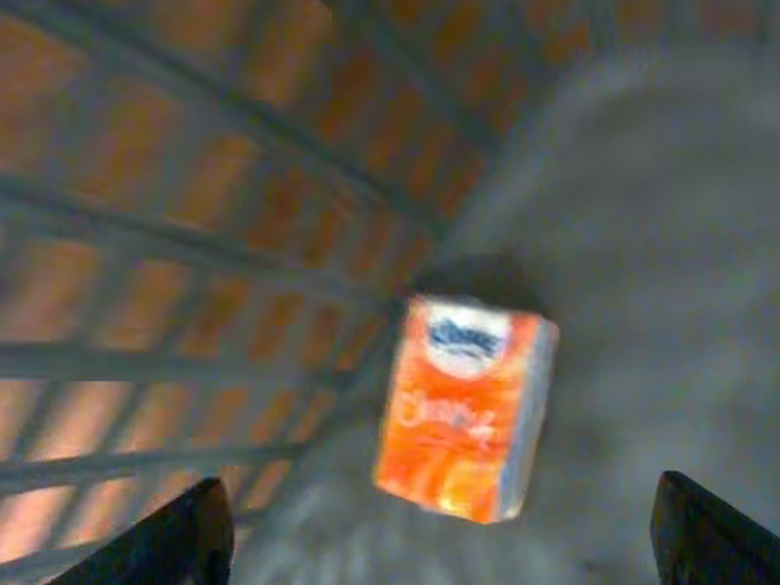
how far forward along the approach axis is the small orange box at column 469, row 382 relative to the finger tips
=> 4.0 inches
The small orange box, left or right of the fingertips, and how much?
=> 0.3 inches to the right
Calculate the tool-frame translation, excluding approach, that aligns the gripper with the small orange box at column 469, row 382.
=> 0.3 inches to the right, then 1.7 inches down
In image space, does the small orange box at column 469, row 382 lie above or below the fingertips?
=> above
